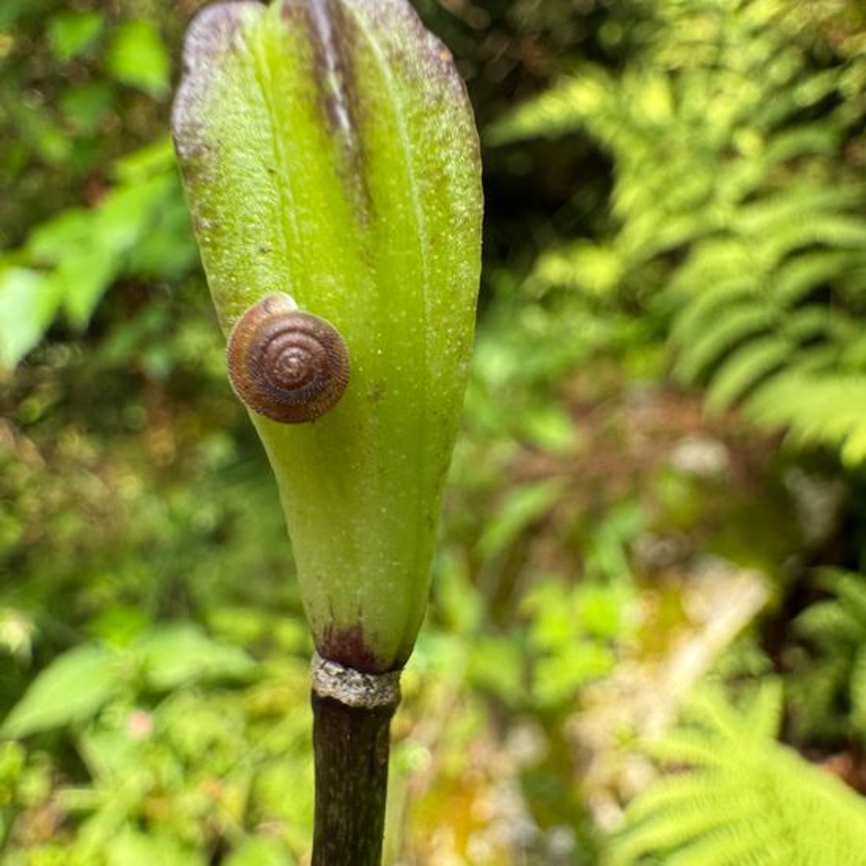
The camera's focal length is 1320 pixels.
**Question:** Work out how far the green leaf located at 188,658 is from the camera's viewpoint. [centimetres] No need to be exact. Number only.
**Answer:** 56

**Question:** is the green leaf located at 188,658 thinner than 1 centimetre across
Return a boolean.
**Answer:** false

